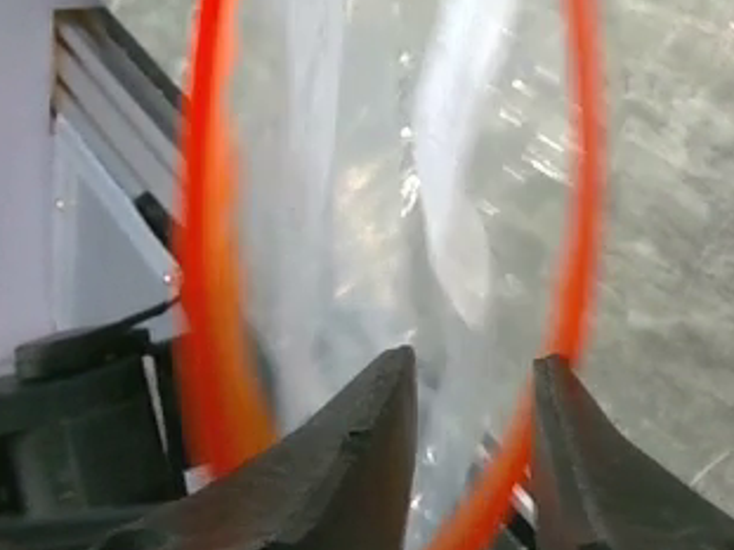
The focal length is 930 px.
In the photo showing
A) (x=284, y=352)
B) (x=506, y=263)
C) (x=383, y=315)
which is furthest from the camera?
(x=284, y=352)

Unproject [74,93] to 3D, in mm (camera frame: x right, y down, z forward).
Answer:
(-188, -119, 635)

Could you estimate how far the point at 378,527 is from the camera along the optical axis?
122 mm

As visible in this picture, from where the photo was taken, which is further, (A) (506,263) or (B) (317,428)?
(A) (506,263)

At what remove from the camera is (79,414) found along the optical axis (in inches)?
15.09

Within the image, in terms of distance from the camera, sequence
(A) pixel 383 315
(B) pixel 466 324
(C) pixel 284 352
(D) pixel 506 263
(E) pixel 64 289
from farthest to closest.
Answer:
(E) pixel 64 289 → (C) pixel 284 352 → (A) pixel 383 315 → (B) pixel 466 324 → (D) pixel 506 263

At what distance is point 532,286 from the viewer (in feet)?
1.09

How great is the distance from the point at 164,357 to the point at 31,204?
32.6cm

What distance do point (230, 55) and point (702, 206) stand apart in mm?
276

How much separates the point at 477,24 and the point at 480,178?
0.06 m

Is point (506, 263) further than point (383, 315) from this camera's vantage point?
No

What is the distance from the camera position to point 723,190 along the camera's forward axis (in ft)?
0.84

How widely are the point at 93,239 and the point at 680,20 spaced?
0.50 m

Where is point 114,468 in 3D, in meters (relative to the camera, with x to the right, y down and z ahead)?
(-0.099, 0.077, 0.389)

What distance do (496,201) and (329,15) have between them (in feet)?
0.39

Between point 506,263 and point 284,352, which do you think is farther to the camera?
point 284,352

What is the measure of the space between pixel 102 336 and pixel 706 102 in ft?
0.88

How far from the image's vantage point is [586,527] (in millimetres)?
78

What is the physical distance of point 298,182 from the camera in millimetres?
440

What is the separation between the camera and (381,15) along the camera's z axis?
0.37 meters

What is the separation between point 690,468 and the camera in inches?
11.41

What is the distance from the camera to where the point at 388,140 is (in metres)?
0.38

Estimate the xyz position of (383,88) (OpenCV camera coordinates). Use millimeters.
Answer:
(7, -75, 376)
